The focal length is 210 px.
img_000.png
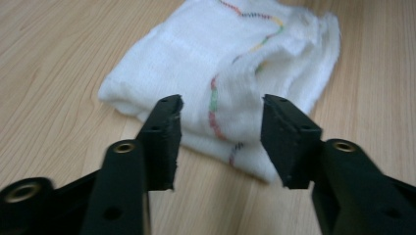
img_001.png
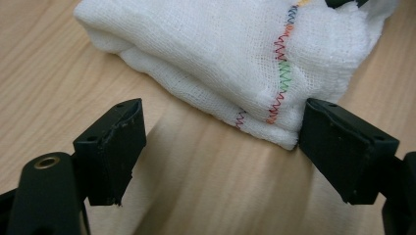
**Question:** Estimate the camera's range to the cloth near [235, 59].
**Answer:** 8.2 cm.

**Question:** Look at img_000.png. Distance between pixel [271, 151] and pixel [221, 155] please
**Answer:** 5.4 cm.

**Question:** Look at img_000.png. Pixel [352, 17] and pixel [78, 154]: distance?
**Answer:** 26.0 cm.

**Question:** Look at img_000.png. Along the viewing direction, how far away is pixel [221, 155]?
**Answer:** 13.8 cm.

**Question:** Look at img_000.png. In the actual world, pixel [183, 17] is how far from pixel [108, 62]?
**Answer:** 8.6 cm.

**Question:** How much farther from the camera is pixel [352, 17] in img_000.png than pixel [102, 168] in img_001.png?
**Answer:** 13.2 cm.

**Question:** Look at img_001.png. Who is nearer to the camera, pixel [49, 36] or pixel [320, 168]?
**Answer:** Pixel [320, 168].

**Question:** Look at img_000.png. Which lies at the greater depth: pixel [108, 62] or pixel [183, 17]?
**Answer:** Pixel [108, 62].

